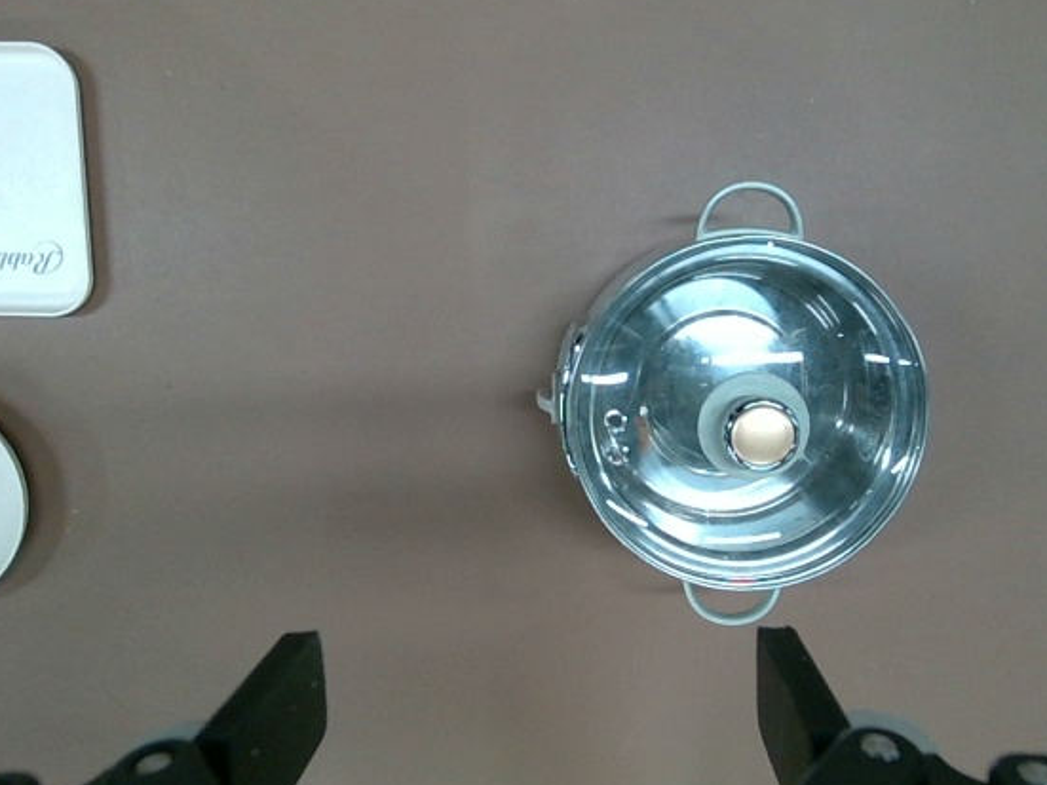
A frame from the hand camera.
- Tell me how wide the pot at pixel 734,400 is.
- about 24.6 cm
